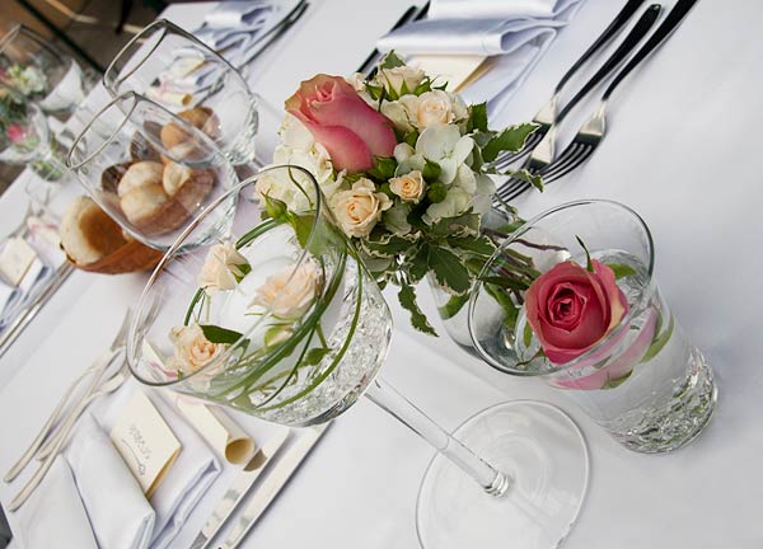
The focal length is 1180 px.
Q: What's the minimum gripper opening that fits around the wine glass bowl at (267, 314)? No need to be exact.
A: ~12 cm
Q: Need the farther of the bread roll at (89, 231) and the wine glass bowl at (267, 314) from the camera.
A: the bread roll
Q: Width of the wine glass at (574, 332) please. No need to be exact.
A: ~8 cm
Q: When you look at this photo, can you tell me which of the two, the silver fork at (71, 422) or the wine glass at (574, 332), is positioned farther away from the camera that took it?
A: the silver fork
